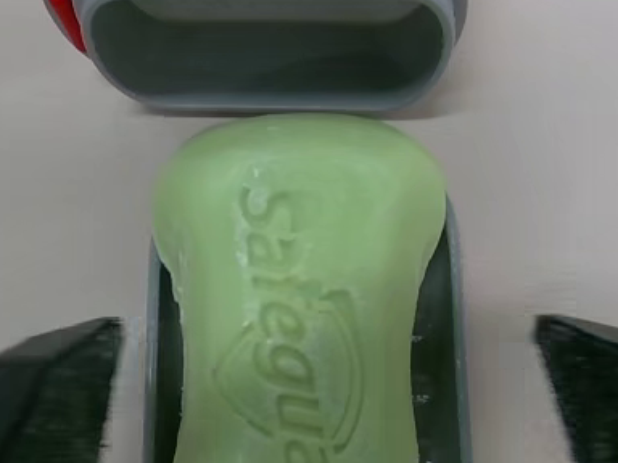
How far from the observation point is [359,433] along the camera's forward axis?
8.2 cm

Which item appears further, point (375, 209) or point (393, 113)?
point (393, 113)

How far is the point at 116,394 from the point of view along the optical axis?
106 mm

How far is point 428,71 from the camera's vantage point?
107 millimetres

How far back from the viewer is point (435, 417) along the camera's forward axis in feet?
0.333

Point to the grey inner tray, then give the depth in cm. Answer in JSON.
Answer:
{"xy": [441, 389], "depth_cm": 10.3}

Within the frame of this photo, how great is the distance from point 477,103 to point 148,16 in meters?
0.061

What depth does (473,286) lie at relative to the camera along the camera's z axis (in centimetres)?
10.9

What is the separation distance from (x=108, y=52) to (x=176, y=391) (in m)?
0.058

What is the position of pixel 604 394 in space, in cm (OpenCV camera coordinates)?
(3.9, 2.1, 8.3)

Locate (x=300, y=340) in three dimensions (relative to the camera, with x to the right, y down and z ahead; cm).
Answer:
(-0.1, 1.5, 8.3)

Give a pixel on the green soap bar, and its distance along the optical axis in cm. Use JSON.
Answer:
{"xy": [300, 418], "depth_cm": 8.1}

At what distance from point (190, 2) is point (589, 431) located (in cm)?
8.5

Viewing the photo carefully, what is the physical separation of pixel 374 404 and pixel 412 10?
2.34 inches

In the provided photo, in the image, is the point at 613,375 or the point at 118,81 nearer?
the point at 613,375

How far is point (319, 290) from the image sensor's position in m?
0.085

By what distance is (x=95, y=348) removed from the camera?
0.093 metres

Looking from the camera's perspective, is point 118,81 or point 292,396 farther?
point 118,81

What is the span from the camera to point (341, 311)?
0.084 metres
